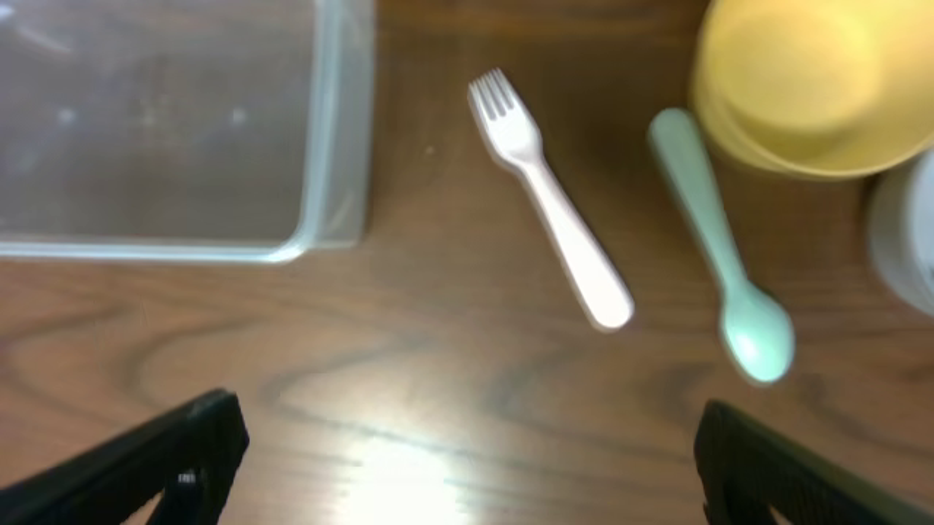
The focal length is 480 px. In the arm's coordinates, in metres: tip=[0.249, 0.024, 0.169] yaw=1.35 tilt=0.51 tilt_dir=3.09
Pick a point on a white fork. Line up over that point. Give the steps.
White fork: at (504, 118)
Where the gripper would land: (493, 343)
Error right in the image ≈ 0.006 m
Error up in the image ≈ 0.130 m
Image right, in the arm's axes = (cos(yaw), sin(yaw)) = (cos(1.35), sin(1.35)) = (0.219, 0.976)
Image up, in the arm's axes = (-sin(yaw), cos(yaw)) = (-0.976, 0.219)
Move = error right × image right + error up × image up = 0.006 × (0.219, 0.976) + 0.130 × (-0.976, 0.219) = (-0.126, 0.034) m
Goal = tip + move = (0.249, 0.024) + (-0.126, 0.034) = (0.123, 0.058) m
Distance to move = √((-0.126)² + 0.034²) = 0.131 m
Already lined up (within 0.02 m)? 0.131 ≥ 0.02, so no
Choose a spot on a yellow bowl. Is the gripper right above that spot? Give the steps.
Yellow bowl: at (815, 66)
Where the gripper would land: (493, 343)
Error right in the image ≈ 0.178 m
Error up in the image ≈ 0.157 m
Image right, in the arm's axes = (cos(yaw), sin(yaw)) = (cos(1.35), sin(1.35)) = (0.219, 0.976)
Image up, in the arm's axes = (-sin(yaw), cos(yaw)) = (-0.976, 0.219)
Move = error right × image right + error up × image up = 0.178 × (0.219, 0.976) + 0.157 × (-0.976, 0.219) = (-0.114, 0.208) m
Goal = tip + move = (0.249, 0.024) + (-0.114, 0.208) = (0.135, 0.232) m
Distance to move = √((-0.114)² + 0.208²) = 0.237 m
Lined up (within 0.02 m)? 0.237 ≥ 0.02, so no
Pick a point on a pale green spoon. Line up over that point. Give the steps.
Pale green spoon: at (756, 330)
Where the gripper would land: (493, 343)
Error right in the image ≈ 0.142 m
Error up in the image ≈ 0.010 m
Image right, in the arm's axes = (cos(yaw), sin(yaw)) = (cos(1.35), sin(1.35)) = (0.219, 0.976)
Image up, in the arm's axes = (-sin(yaw), cos(yaw)) = (-0.976, 0.219)
Move = error right × image right + error up × image up = 0.142 × (0.219, 0.976) + 0.010 × (-0.976, 0.219) = (0.021, 0.141) m
Goal = tip + move = (0.249, 0.024) + (0.021, 0.141) = (0.270, 0.165) m
Distance to move = √(0.021² + 0.141²) = 0.143 m
Already lined up (within 0.02 m)? 0.143 ≥ 0.02, so no
